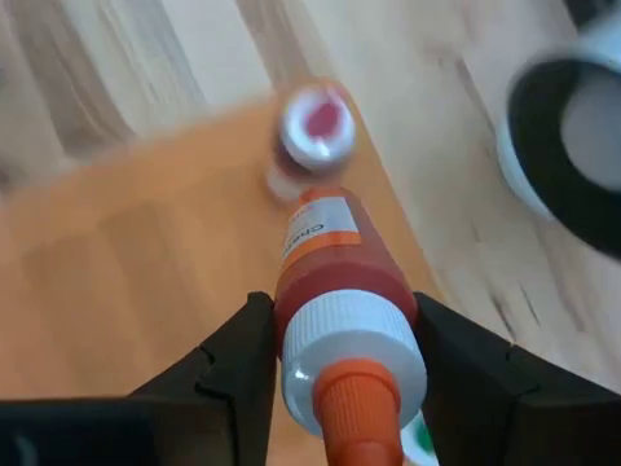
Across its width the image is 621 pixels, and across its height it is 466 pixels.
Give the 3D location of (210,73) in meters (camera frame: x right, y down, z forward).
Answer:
(-0.063, -0.100, 0.262)

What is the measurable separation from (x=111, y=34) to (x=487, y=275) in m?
0.28

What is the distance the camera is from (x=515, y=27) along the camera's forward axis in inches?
11.93

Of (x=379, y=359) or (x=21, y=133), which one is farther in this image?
(x=21, y=133)

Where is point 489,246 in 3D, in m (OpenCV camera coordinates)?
(0.118, 0.009, 0.280)

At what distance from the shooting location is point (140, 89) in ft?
0.83

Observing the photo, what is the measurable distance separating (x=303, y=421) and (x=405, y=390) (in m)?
0.02

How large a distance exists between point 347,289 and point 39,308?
0.713ft

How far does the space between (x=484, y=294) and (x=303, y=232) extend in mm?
203

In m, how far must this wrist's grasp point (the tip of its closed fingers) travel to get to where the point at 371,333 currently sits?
0.03

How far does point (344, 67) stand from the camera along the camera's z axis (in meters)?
0.28

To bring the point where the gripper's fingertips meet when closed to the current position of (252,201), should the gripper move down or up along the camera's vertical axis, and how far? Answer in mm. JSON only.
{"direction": "up", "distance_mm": 39}

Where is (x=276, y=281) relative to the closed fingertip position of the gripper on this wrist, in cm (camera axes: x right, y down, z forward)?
(-2.9, 1.0, 14.5)

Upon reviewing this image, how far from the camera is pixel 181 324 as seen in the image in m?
0.24

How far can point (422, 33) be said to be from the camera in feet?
0.95

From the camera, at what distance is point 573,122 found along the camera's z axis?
0.20 m

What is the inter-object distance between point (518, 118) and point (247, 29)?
172 mm

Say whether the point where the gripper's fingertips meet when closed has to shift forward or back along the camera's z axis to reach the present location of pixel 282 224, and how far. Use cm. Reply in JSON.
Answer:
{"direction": "forward", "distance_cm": 14.9}

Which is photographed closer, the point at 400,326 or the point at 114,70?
the point at 400,326

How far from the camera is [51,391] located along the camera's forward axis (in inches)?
8.91

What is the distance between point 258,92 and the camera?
266mm

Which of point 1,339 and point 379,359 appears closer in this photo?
point 379,359

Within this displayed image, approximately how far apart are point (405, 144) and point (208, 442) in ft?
0.84

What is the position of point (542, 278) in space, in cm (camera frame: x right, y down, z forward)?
(15.6, 3.1, 28.4)

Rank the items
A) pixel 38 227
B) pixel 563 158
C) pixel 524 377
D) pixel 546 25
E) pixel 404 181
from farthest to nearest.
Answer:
pixel 546 25 > pixel 404 181 > pixel 38 227 > pixel 563 158 > pixel 524 377

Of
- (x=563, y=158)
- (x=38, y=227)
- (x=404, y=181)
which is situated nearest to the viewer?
(x=563, y=158)

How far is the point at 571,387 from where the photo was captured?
60mm
